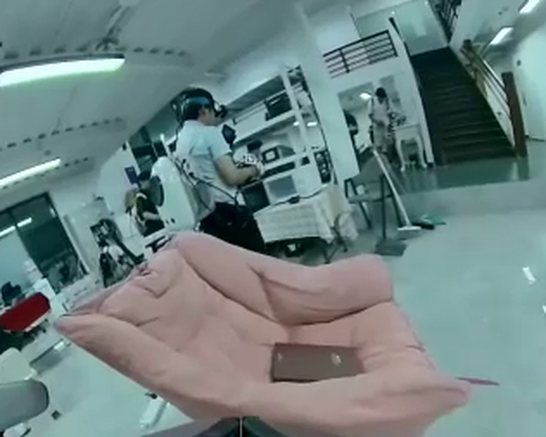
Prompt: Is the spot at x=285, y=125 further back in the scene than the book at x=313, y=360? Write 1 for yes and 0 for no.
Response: 1

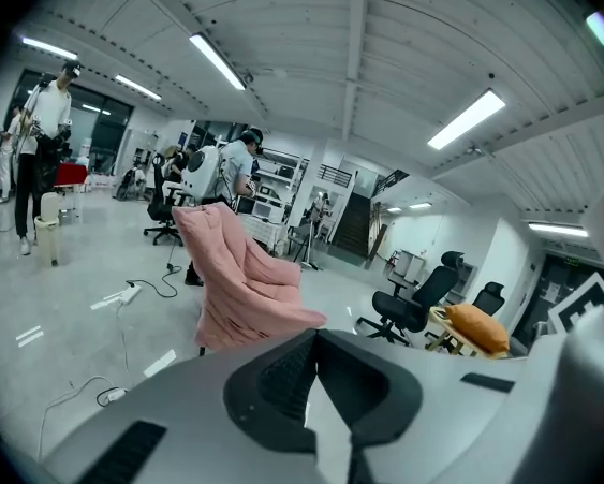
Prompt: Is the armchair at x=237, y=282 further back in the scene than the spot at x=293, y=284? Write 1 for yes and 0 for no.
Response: 0

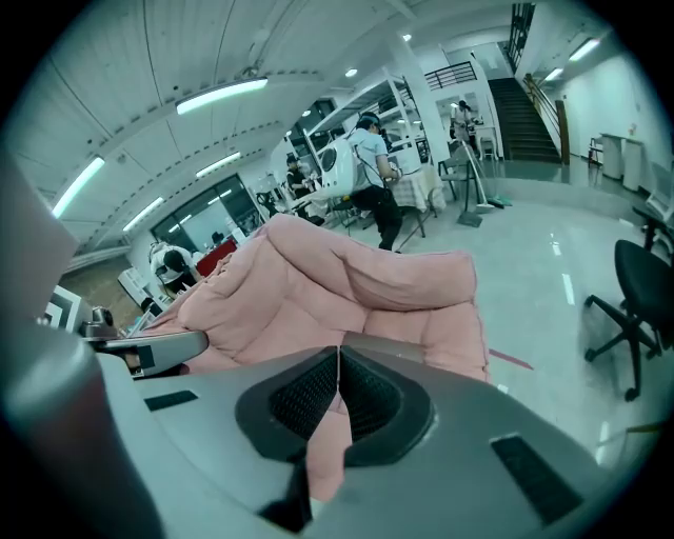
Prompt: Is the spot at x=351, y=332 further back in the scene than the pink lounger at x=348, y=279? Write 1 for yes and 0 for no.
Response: 0

